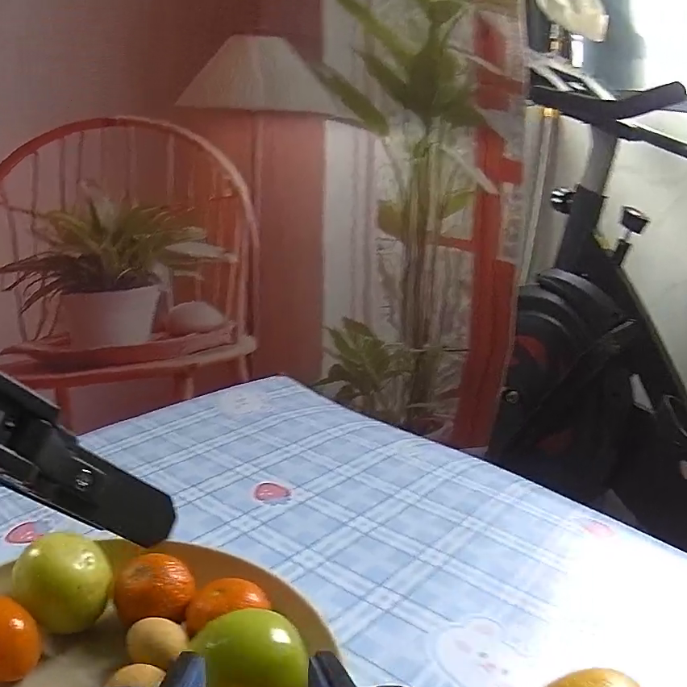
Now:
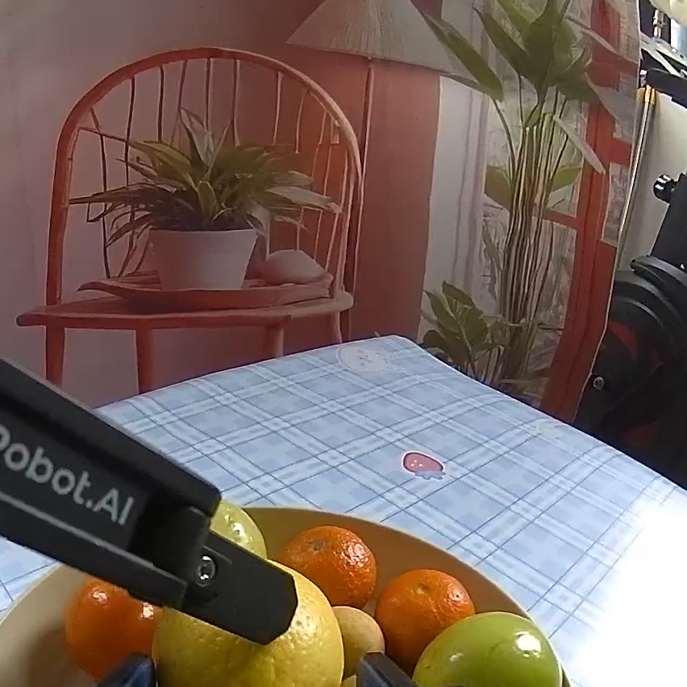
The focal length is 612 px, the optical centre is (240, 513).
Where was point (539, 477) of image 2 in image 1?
[384, 494]
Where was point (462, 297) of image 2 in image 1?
[362, 329]
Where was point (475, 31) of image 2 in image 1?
[357, 72]
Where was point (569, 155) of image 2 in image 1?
[460, 180]
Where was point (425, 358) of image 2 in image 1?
[301, 395]
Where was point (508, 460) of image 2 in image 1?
[356, 482]
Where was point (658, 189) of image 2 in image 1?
[556, 202]
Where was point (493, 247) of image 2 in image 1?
[389, 278]
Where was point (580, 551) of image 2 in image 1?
[410, 556]
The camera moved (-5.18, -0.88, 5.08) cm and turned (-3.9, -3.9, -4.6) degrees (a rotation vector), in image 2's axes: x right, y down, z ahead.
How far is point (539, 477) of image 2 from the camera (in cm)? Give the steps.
Same point in image 1: (384, 494)
Lens distortion: too large to triangulate
Estimated depth ≈ 31.2 cm
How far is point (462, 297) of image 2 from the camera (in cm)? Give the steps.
Same point in image 1: (362, 329)
Lens distortion: too large to triangulate
Estimated depth ≈ 80.7 cm
